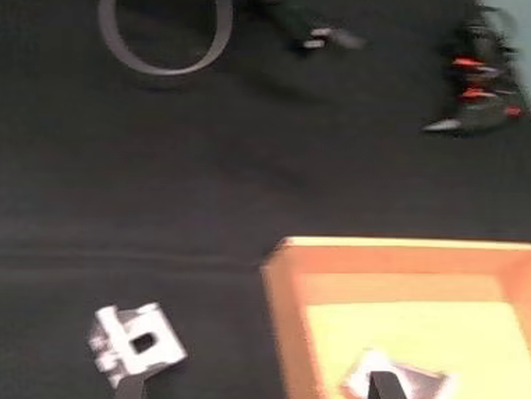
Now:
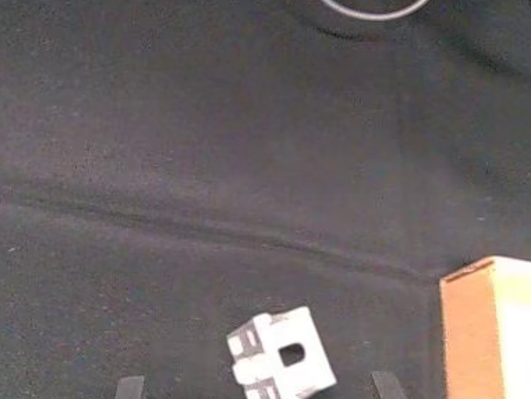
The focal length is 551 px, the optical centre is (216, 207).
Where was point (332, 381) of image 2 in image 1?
[182, 356]
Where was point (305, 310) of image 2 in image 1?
[155, 305]
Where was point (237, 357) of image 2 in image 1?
[97, 352]
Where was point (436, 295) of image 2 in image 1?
[259, 277]
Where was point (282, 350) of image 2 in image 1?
[136, 340]
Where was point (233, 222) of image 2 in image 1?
[86, 247]
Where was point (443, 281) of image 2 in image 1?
[263, 265]
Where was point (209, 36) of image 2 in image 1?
[49, 105]
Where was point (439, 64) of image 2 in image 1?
[243, 100]
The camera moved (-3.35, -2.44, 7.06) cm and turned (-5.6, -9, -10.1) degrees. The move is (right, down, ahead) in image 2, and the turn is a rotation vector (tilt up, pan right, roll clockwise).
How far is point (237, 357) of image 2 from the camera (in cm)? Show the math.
In image 1: (97, 352)
Lens distortion: small
Corrected for the turn = (97, 352) rotated by (5.6, 9, 10.1) degrees = (169, 279)
Shift in y = 279 - 357 = -78 px
Pixels from centre = 279 - 207 = 72 px
Depth = (focal length × move down - pixels from centre × move ahead) / shift = (551 × (-2.44) - 72 × 7.06) / (-78) = (-1344.44 - 508.32) / (-78) = -1852.76 / (-78) = 23.8 cm
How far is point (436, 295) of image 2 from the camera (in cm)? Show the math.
In image 1: (259, 277)
Lens distortion: small
Corrected for the turn = (259, 277) rotated by (5.6, 9, 10.1) degrees = (338, 238)
Shift in x = 338 - 436 = -98 px
Pixels from centre = 338 - 216 = 122 px
Depth = (focal length × move right - pixels from centre × move ahead) / shift = (551 × (-3.35) - 122 × 7.06) / (-98) = (-1845.85 - 861.32) / (-98) = -2707.17 / (-98) = 27.6 cm
